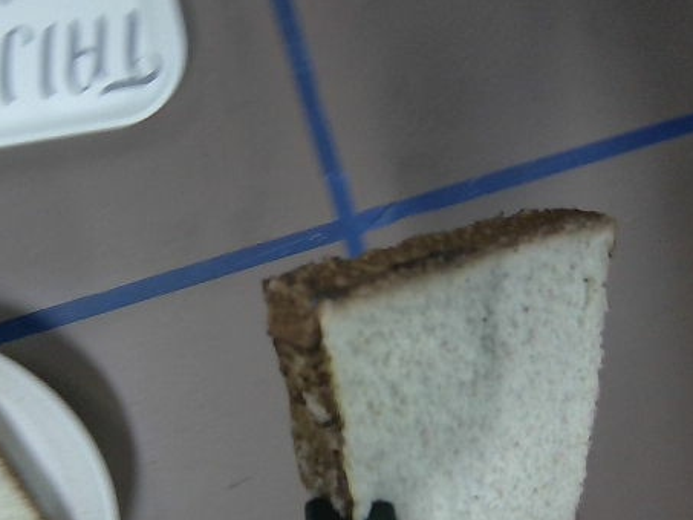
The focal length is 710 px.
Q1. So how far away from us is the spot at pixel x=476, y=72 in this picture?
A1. About 34.9 centimeters from the camera.

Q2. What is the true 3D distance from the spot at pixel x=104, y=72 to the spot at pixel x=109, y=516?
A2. About 19.9 centimeters, straight-line.

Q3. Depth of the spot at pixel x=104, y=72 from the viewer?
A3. 30.8 centimeters from the camera.

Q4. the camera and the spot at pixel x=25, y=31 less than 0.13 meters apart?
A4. No

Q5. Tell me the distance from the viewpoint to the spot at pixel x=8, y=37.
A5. It's 29.7 centimeters away.

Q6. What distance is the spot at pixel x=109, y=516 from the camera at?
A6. 31.3 centimeters from the camera.

